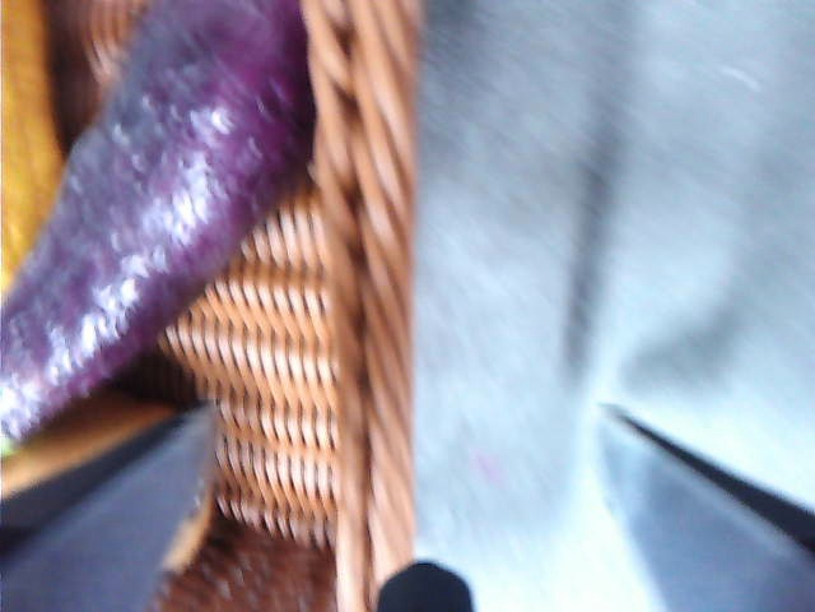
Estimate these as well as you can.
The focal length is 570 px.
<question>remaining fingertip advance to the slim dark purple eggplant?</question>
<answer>0.4 inches</answer>
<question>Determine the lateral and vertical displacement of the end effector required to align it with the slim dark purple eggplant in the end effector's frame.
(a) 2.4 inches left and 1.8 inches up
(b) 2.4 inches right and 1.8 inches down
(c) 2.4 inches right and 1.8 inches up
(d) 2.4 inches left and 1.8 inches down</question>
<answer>(a) 2.4 inches left and 1.8 inches up</answer>
